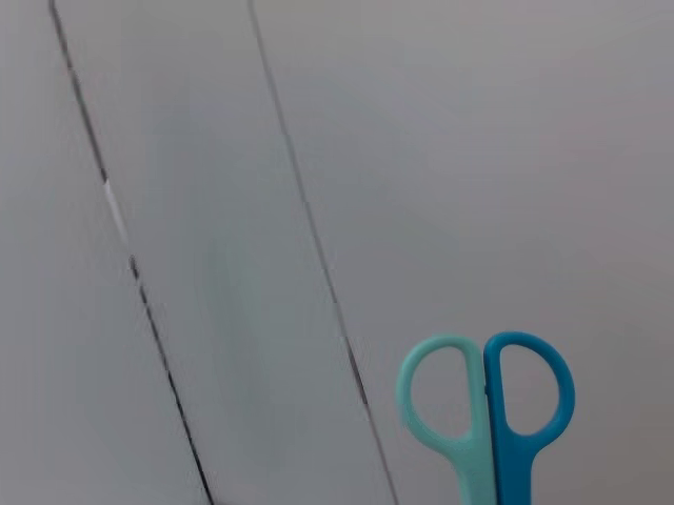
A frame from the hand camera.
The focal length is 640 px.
- When you look at this photo, can you tell me which of the two, the spot at pixel [255, 244] or the spot at pixel [603, 306], is positioned farther away from the camera that took it?
- the spot at pixel [255, 244]
- Okay, the spot at pixel [81, 38] versus the spot at pixel [323, 395]: which one's closer to the camera?
- the spot at pixel [323, 395]
- The spot at pixel [37, 140] — depth? Roughly is fine. Spell it out.
- seventy-four centimetres
- please estimate depth for the spot at pixel [18, 484]
Roughly is fine. Spell it out.
- seventy-four centimetres
- Determine whether the spot at pixel [609, 357] is located at a distance greater than 19 centimetres from the camera.
- yep
